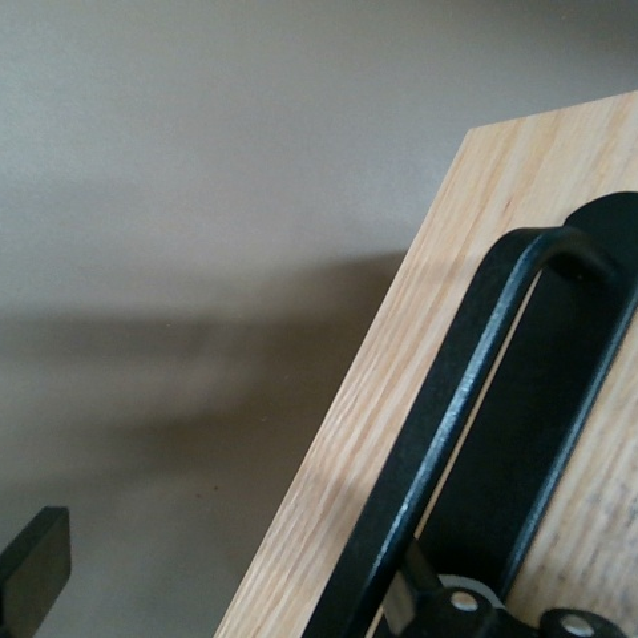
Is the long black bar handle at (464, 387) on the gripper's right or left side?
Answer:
right
